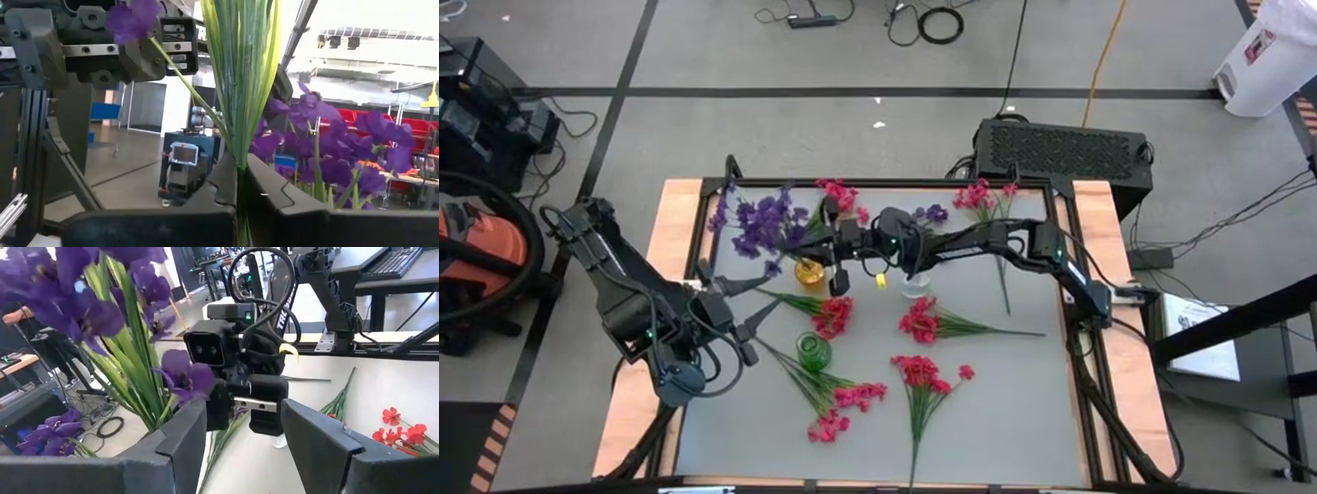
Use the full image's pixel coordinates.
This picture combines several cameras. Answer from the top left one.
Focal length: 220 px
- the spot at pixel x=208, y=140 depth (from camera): 2.4 m
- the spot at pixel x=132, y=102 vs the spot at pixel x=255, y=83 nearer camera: the spot at pixel x=255, y=83
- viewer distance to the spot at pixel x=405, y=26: 3.3 m
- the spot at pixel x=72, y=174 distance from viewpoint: 0.4 m
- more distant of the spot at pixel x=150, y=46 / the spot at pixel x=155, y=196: the spot at pixel x=155, y=196
